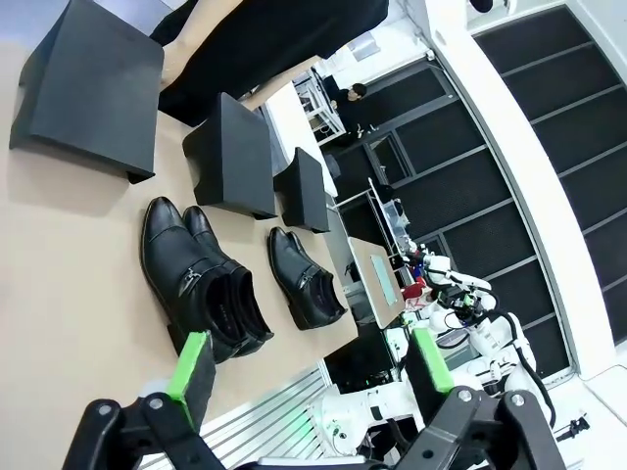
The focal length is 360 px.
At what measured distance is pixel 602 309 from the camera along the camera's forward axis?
299.5cm

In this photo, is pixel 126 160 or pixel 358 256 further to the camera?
pixel 358 256

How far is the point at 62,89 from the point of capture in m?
0.328

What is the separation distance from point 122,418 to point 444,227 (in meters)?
4.608

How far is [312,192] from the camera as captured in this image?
3.615 ft

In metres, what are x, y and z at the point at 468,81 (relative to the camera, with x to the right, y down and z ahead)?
(2.026, -2.063, 4.000)

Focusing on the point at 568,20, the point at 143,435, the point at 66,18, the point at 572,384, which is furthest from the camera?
the point at 568,20

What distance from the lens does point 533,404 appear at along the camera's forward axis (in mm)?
87

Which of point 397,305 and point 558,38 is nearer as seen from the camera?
point 397,305

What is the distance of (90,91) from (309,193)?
0.762 metres

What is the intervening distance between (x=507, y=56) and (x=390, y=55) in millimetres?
1654

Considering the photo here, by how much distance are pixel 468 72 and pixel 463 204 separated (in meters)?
1.759

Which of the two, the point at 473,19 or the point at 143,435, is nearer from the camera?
the point at 143,435

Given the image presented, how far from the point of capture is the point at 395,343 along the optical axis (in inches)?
79.86

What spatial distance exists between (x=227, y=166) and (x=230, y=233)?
14.6cm

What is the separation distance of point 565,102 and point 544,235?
5.692 feet

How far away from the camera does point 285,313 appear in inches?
32.15

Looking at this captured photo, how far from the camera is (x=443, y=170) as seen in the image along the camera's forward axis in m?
4.388

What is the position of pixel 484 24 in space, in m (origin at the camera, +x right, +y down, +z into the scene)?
(2.297, -2.886, 3.749)

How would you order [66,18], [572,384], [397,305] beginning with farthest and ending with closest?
[572,384] → [397,305] → [66,18]

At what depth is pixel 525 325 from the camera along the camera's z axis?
12.085ft

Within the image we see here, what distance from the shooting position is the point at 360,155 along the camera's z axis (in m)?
4.971

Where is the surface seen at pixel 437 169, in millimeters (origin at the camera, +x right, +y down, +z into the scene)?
(1639, -928, 4426)
